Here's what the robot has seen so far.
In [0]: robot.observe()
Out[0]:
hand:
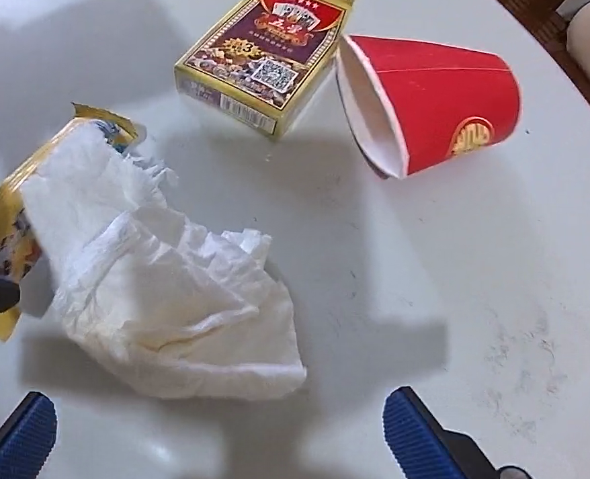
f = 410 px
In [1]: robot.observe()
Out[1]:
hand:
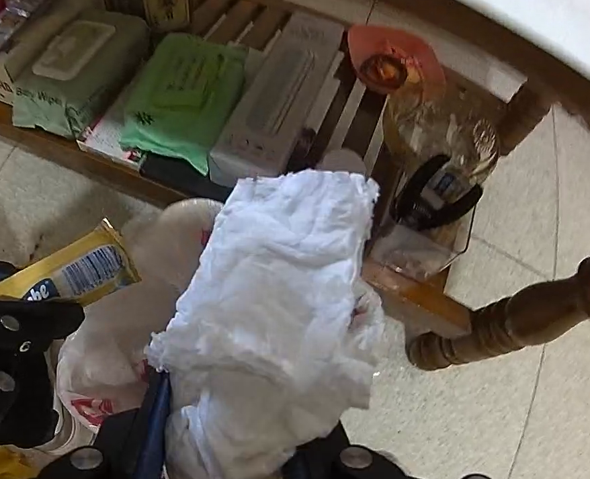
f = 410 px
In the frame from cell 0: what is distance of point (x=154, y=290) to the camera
about 0.135 metres
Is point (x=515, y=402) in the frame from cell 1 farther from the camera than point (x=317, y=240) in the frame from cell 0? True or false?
true
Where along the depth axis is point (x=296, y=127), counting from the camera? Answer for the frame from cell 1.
about 0.382 metres
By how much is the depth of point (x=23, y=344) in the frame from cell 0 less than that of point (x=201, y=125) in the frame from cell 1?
0.241 metres
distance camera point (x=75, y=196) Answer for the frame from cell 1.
about 0.576 metres
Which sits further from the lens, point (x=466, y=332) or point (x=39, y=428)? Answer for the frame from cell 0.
point (x=466, y=332)
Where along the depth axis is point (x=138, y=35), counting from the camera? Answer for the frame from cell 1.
about 0.422 metres
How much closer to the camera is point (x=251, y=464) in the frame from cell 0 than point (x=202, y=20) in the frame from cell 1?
0.375 metres
